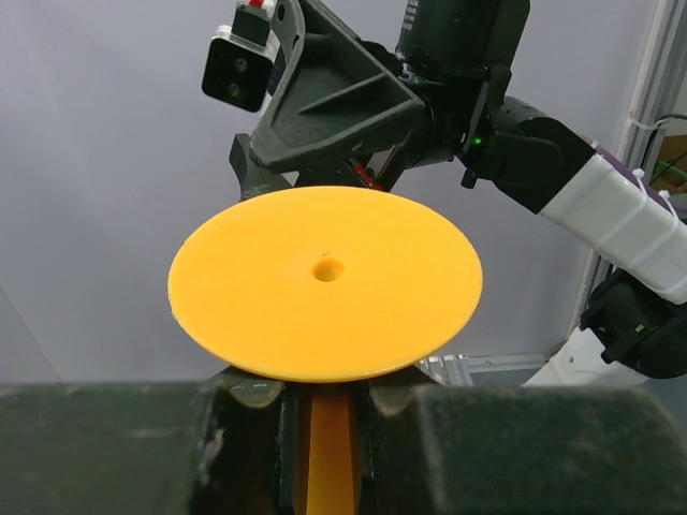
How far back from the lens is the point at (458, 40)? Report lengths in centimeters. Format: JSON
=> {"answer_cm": 24.3}
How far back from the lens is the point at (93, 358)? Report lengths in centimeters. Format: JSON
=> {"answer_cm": 82.8}
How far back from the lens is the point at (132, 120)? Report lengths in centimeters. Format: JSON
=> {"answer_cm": 55.7}
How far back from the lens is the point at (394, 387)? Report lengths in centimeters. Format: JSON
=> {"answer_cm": 7.8}
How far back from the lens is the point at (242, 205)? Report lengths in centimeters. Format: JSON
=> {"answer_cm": 12.1}
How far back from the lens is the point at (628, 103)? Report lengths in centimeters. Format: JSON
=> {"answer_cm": 57.4}
